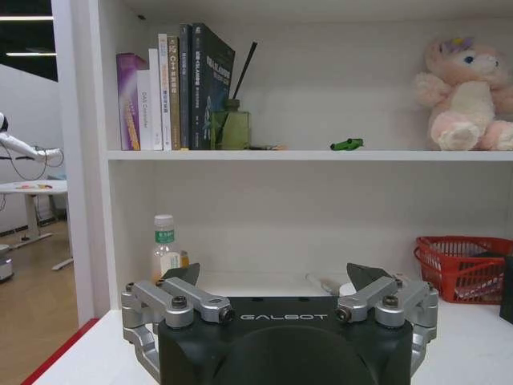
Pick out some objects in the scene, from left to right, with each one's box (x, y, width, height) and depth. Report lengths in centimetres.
white table: [0, 180, 73, 90]; 294.3 cm
white table: [35, 274, 478, 111]; 56.8 cm
book: [116, 53, 31, 98]; 67.1 cm
book: [137, 70, 16, 80]; 68.9 cm
book: [148, 49, 15, 101]; 65.9 cm
clear plastic bottle: [151, 214, 29, 68]; 68.3 cm
book: [158, 34, 14, 117]; 65.3 cm
book: [168, 36, 13, 114]; 65.2 cm
book: [180, 24, 12, 126]; 64.4 cm
book: [190, 23, 45, 127]; 71.3 cm
green glass bottle: [211, 99, 40, 51]; 73.4 cm
green toy: [330, 138, 33, 13]; 73.4 cm
pink plush toy: [414, 38, 99, 112]; 70.6 cm
red plastic basket: [414, 237, 99, 67]; 69.6 cm

